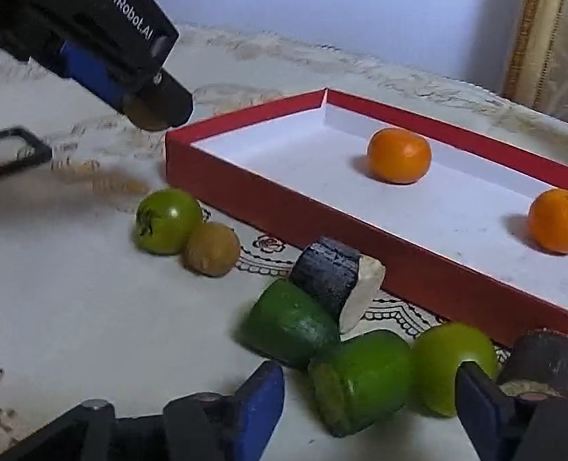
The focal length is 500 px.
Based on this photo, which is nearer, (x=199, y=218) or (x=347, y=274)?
(x=347, y=274)

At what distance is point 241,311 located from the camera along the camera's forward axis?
0.23 m

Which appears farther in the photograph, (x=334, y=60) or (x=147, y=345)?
(x=334, y=60)

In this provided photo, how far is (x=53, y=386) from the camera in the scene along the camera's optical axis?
0.18m

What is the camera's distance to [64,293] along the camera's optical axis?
226 millimetres

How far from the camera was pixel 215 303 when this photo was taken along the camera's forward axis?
0.756 ft

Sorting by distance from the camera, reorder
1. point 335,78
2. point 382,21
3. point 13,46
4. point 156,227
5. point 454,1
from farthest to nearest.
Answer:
1. point 382,21
2. point 454,1
3. point 335,78
4. point 156,227
5. point 13,46

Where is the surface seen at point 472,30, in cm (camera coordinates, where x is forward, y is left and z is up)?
(94.5, -37.8, 42.4)

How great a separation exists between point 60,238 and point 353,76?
18.20 inches

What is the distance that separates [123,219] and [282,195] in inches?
3.87

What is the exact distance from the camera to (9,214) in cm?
28.2

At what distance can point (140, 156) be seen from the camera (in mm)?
365

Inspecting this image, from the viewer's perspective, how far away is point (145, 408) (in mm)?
175

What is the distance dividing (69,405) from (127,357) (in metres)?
0.03

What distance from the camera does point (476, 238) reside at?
0.985ft

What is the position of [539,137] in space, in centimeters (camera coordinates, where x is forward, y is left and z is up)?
(52.8, -29.4, 11.2)

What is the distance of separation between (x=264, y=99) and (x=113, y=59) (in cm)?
36.0
